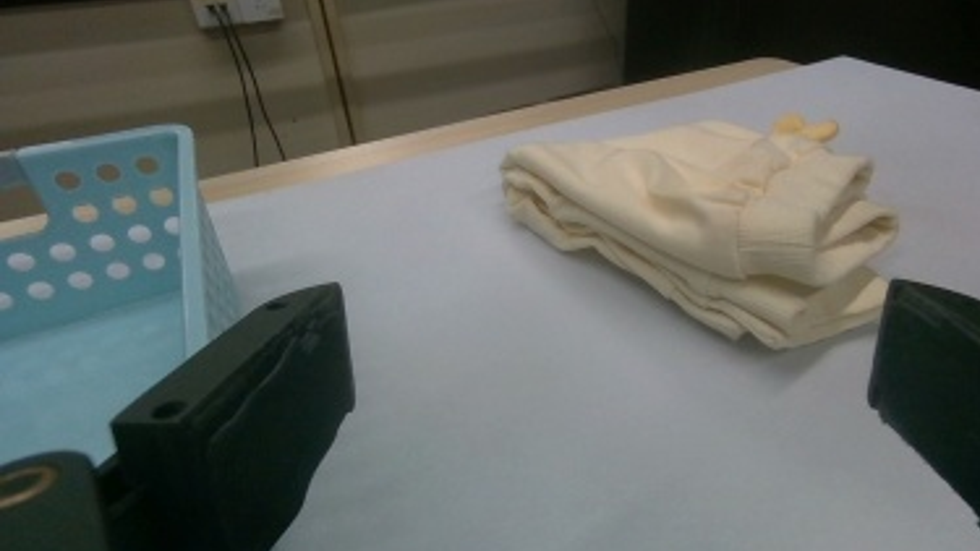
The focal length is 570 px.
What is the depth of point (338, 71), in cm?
137.2
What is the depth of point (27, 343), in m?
0.255
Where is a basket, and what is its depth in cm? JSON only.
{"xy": [116, 288], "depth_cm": 26.9}
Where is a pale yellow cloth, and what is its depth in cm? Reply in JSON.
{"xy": [727, 210], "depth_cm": 23.6}
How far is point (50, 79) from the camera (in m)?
1.075
